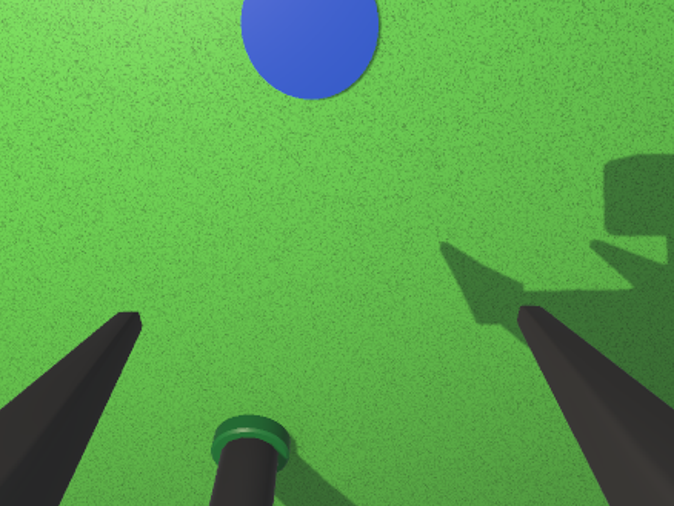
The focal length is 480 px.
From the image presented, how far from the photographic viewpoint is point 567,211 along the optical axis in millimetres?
410

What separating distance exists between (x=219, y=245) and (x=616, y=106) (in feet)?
1.11

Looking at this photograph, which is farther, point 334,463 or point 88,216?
point 334,463

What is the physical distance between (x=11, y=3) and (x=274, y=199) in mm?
225

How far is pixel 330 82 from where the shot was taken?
1.143ft

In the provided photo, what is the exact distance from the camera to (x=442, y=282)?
44.6 cm

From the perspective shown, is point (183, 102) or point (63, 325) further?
point (63, 325)

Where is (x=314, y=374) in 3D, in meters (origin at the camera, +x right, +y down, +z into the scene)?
(-0.024, 0.129, 0.505)

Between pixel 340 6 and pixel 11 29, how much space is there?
23.2cm

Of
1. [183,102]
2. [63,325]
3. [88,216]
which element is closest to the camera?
[183,102]

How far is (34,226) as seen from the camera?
1.347ft

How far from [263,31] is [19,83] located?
0.19m

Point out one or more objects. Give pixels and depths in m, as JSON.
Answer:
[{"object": "coaster", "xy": [310, 26], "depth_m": 0.329}]

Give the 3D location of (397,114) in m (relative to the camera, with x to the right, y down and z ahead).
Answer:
(0.046, -0.106, 0.366)

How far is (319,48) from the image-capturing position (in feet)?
1.10

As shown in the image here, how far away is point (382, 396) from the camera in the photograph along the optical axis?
1.714 ft

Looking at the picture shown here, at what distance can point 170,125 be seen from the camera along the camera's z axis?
0.37 meters

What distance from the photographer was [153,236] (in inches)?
16.42
